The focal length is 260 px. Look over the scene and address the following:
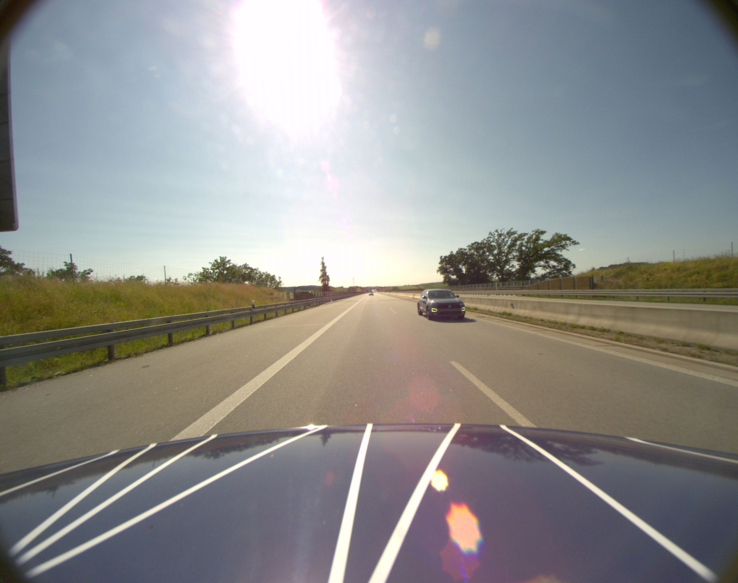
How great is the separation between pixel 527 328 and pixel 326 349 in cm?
773

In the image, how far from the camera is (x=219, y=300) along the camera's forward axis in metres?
19.4

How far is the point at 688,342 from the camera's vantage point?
18.9 feet

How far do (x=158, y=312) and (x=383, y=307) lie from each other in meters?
16.2

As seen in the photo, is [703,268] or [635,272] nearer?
[703,268]

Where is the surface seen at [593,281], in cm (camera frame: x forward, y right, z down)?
(2585, 2225, -127)

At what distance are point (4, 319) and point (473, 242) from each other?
82714mm

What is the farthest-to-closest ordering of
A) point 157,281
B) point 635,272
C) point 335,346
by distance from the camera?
point 635,272 → point 157,281 → point 335,346

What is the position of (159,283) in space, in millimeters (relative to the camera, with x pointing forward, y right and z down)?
(16290, -13267, -682)

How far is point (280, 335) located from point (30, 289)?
30.7ft

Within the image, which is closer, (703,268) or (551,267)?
(703,268)

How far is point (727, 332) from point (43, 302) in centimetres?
1882

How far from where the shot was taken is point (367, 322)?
13.7 meters

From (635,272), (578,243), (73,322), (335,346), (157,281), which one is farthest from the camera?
(578,243)

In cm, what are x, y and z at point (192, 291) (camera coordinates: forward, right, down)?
(1800, -1237, -21)

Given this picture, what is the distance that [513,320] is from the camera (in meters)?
11.6

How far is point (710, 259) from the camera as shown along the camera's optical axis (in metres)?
21.3

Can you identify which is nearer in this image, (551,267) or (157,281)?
(157,281)

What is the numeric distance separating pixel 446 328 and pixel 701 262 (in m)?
26.7

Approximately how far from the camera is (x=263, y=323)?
49.2 feet

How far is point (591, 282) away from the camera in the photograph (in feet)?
85.4

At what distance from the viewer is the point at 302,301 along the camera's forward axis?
2552 cm

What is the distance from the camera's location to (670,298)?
786 inches
